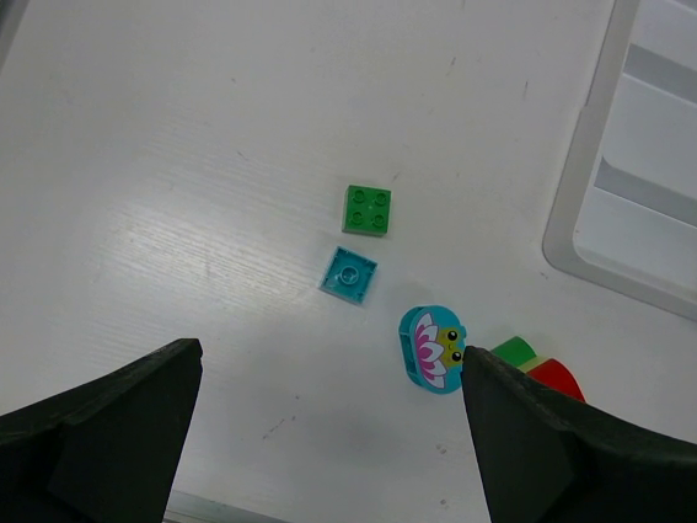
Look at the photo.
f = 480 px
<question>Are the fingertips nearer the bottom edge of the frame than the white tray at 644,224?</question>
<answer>yes</answer>
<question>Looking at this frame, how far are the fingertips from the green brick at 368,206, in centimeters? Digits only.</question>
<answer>21.7</answer>
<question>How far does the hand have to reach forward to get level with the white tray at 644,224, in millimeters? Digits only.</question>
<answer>222</answer>
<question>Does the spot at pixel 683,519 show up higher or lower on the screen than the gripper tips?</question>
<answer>lower</answer>
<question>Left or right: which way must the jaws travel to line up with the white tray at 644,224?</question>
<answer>right</answer>
